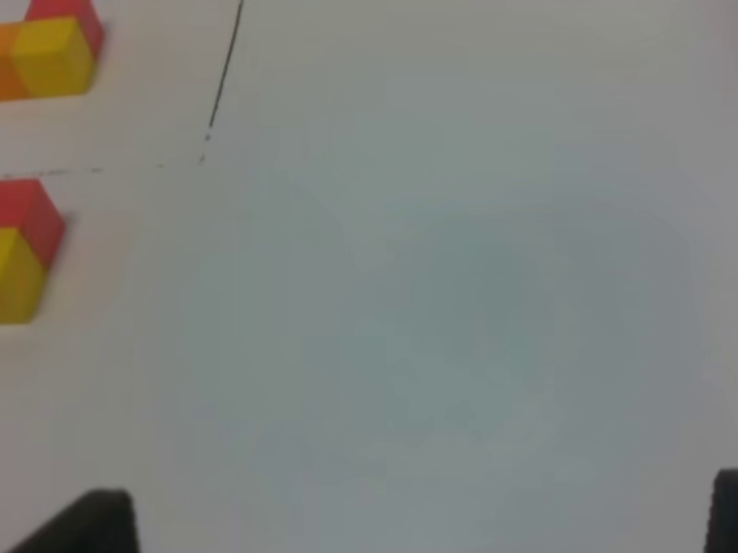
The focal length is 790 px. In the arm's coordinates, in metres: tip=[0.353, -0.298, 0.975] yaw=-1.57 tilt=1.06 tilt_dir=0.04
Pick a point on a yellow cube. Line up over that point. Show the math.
Yellow cube: at (5, 275)
Where the gripper would land: below the picture
Error right in the picture: about -0.220 m
Error up in the picture: about 0.234 m
Picture right, in the arm's axes = (cos(yaw), sin(yaw)) = (cos(-1.57), sin(-1.57)) = (0.001, -1.000)
Picture up, in the arm's axes = (-sin(yaw), cos(yaw)) = (1.000, 0.001)
Move = error right * picture right + error up * picture up = -0.220 * (0.001, -1.000) + 0.234 * (1.000, 0.001) = (0.234, 0.220) m
New position = tip + move = (0.353, -0.298) + (0.234, 0.220) = (0.587, -0.078) m
Distance to move = sqrt(0.234^2 + 0.220^2) = 0.321 m
Lined up before the move (within 0.02 m)? 0.321 >= 0.02, so no
